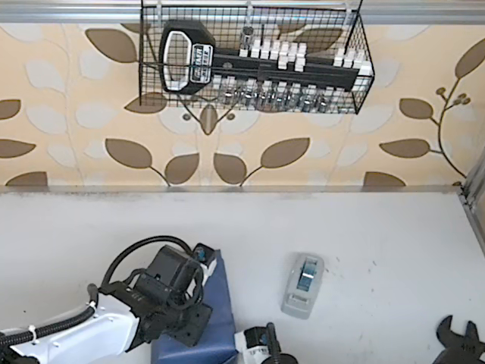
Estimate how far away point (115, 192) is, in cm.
122.6
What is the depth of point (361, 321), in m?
1.015
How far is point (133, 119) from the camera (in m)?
1.123
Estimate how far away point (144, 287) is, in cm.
73.6
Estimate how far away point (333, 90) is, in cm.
86.9
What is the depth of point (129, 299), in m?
0.679
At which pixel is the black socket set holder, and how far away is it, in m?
(262, 70), 0.846 m
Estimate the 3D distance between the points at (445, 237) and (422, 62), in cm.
36.4
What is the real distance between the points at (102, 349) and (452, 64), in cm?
85.4
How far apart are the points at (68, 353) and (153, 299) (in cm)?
18.9
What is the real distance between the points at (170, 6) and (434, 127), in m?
0.603
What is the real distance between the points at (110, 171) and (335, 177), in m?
0.498
